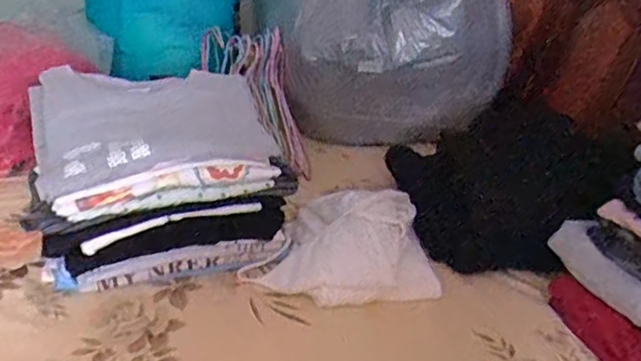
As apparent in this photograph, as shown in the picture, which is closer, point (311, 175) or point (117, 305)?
point (117, 305)

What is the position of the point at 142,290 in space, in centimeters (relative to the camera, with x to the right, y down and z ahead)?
(-23.8, 14.6, 77.8)

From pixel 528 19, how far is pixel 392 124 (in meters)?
0.39

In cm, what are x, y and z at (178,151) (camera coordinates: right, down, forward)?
(-17.5, -3.6, 72.0)

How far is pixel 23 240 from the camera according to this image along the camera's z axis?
0.85m

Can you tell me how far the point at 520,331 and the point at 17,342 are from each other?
612 millimetres

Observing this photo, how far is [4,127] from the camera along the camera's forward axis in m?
0.94

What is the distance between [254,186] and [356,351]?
0.805 feet

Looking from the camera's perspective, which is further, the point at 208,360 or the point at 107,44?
the point at 107,44

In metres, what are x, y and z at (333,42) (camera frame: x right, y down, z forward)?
(0.023, -0.234, 0.988)

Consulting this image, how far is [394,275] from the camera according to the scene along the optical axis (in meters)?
0.76

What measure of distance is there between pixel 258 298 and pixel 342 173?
0.33 metres

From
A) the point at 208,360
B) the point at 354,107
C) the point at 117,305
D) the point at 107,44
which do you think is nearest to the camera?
the point at 208,360

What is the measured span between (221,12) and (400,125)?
54.8 centimetres

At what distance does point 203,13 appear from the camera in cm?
126.7

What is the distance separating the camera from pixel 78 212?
0.71m

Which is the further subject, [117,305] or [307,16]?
[307,16]

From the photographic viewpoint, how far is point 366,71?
0.98 meters

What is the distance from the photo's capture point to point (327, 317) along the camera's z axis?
743mm

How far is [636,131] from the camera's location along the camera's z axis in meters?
0.66

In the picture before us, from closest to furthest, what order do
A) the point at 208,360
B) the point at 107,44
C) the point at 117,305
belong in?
the point at 208,360, the point at 117,305, the point at 107,44

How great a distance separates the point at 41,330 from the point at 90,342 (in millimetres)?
68

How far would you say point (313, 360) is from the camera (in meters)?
0.69
